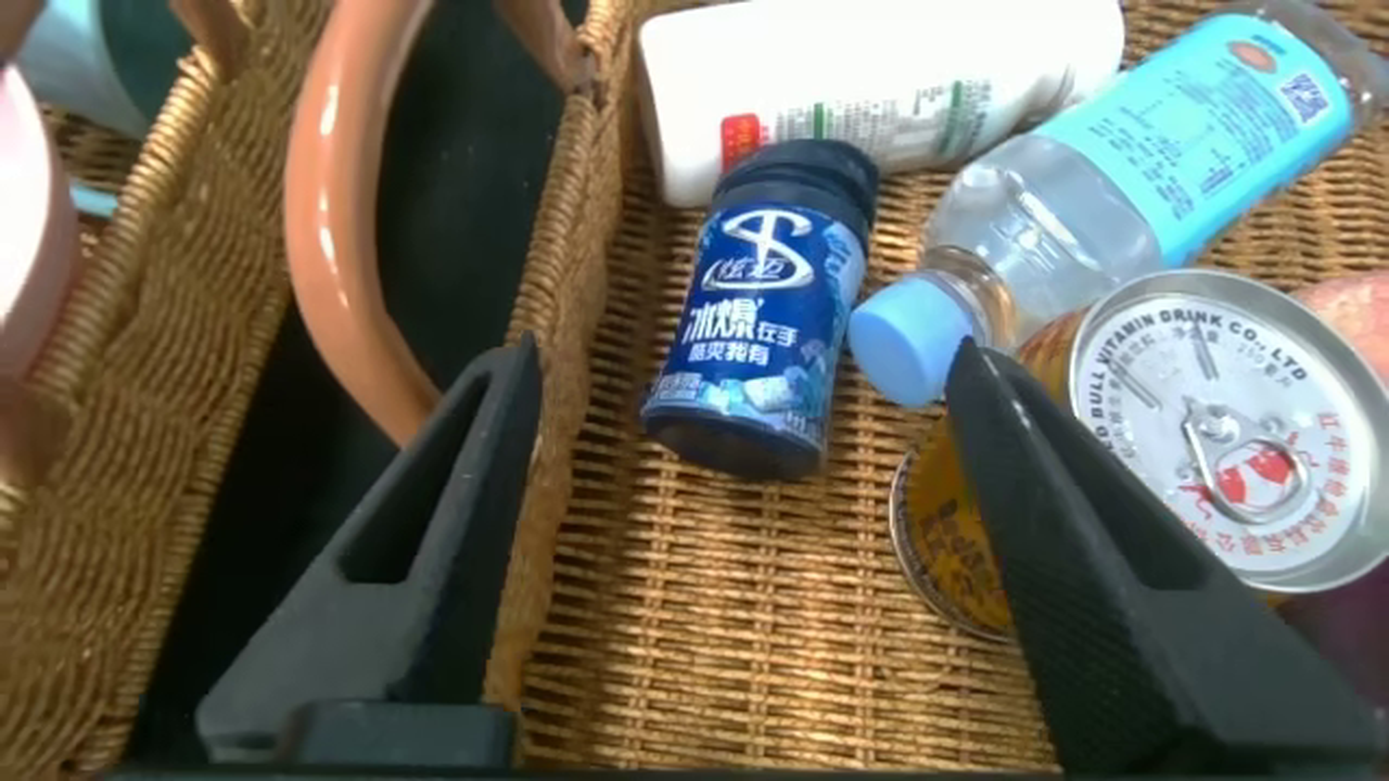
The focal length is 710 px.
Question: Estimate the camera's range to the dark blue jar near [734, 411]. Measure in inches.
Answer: 6.6

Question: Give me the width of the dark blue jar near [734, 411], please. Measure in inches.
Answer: 1.6

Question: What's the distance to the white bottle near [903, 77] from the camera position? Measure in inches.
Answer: 8.1

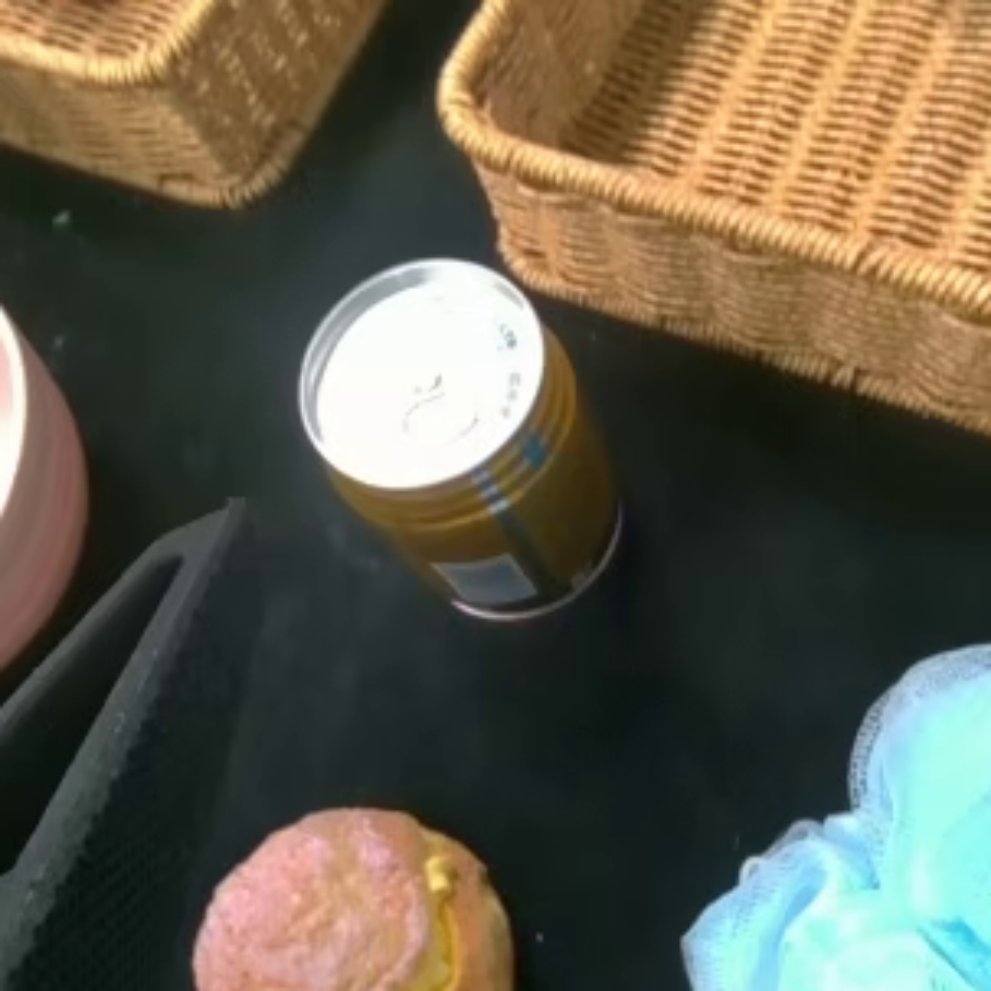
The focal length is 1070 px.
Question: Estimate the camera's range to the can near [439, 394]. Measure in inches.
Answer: 9.6

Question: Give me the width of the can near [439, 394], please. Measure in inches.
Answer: 2.3

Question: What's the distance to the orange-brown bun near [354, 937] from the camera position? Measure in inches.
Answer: 9.7

